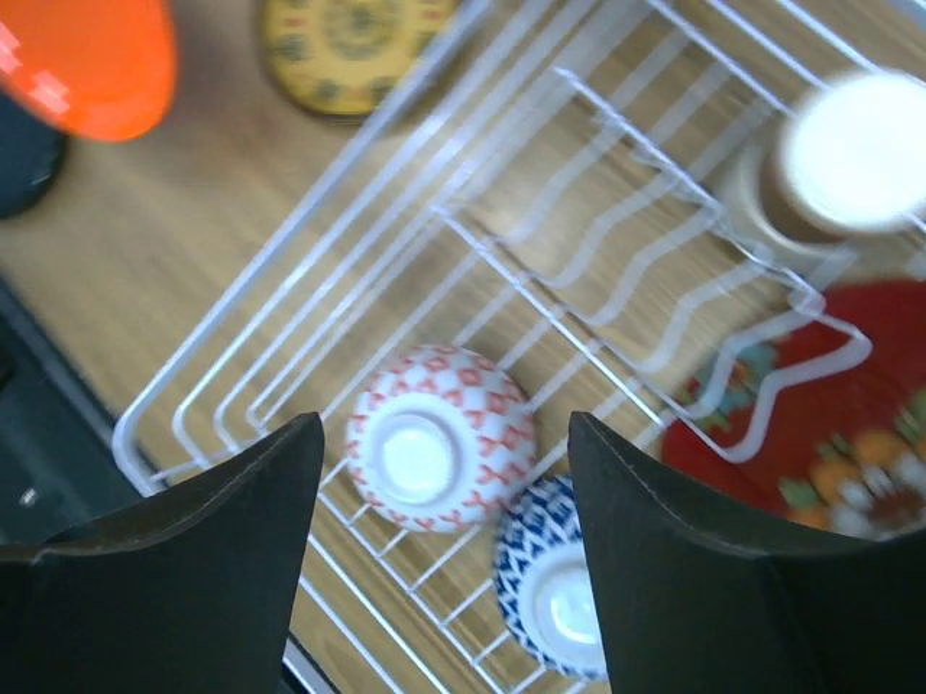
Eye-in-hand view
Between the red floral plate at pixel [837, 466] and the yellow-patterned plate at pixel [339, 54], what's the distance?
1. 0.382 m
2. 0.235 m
1
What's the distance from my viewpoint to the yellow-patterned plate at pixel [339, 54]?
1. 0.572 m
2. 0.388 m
2
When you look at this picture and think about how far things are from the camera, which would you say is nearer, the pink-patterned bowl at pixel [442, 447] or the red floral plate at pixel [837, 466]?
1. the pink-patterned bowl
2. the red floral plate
2
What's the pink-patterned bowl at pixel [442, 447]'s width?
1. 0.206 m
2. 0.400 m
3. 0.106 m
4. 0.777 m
3
